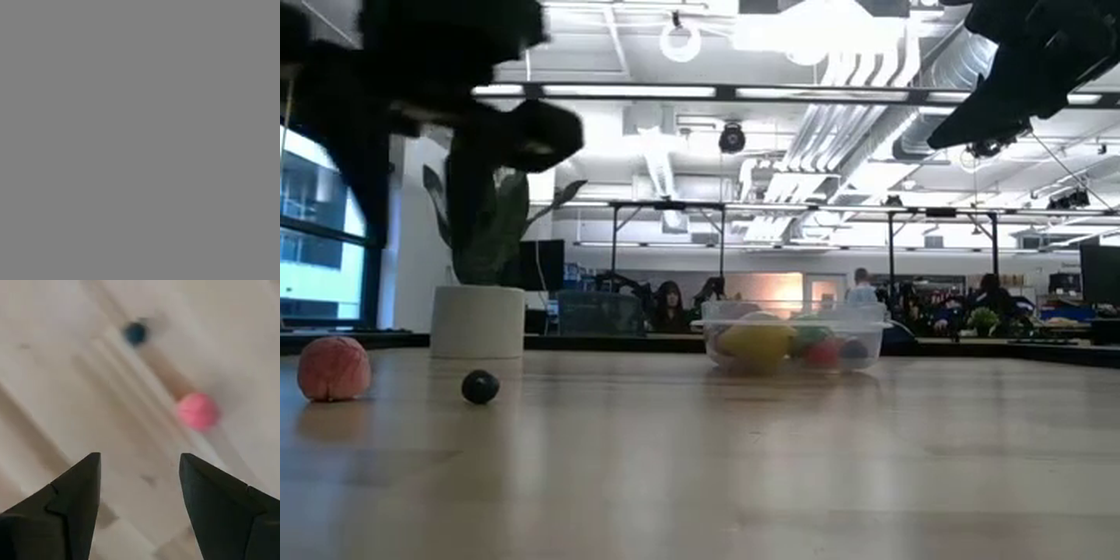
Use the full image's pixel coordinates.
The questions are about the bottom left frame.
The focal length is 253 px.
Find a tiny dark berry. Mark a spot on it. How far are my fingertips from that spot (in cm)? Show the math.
Where the fingertips would meet: pixel (145, 466), depth ≈ 11.0 cm
Tiny dark berry: pixel (135, 331), depth ≈ 16.2 cm
Forward = object depth − fingertip depth = 16.2 − 11.0 = 5.2 cm
Right of the fingertips ≈ -0.2 cm
Down from the fingertips ≈ -7.7 cm
Total distance = √(forward² + right² + down²) = √(5.2² + (-0.2)² + (-7.7)²) = 9.3 cm
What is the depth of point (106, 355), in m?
0.17
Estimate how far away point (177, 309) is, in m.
0.17
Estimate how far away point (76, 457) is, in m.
0.18
